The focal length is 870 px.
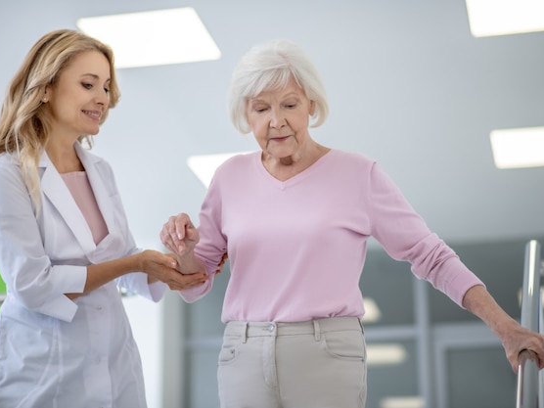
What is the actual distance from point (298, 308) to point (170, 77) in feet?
14.2

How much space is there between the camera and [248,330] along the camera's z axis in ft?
6.92

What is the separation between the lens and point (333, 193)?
7.27 ft

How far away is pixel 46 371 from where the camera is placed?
7.32 ft

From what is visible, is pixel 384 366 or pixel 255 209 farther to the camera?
pixel 384 366

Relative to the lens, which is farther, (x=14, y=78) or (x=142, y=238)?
(x=142, y=238)

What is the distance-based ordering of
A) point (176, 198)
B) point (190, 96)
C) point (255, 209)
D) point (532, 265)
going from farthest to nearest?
1. point (176, 198)
2. point (190, 96)
3. point (532, 265)
4. point (255, 209)

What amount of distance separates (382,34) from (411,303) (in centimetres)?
510

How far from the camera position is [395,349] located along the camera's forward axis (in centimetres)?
999

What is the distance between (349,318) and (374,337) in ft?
26.3

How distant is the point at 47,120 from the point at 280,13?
10.1ft

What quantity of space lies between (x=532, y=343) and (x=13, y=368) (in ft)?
4.22

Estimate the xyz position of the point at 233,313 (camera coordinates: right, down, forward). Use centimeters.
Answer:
(-10, 27, 218)

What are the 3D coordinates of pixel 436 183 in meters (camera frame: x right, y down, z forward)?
(1.57, -0.20, 8.30)

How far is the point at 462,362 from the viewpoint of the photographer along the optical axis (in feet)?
32.3

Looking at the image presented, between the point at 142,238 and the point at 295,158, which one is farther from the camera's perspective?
the point at 142,238

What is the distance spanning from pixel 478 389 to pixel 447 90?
4.43 metres

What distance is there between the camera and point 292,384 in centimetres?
204

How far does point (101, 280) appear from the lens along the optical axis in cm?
228

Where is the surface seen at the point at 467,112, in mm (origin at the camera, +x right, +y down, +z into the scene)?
(1515, -714, 6754)

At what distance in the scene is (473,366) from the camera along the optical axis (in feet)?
32.1

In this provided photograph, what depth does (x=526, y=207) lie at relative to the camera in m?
8.96

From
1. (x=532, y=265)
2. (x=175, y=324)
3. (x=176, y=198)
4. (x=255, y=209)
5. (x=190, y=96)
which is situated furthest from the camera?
(x=175, y=324)
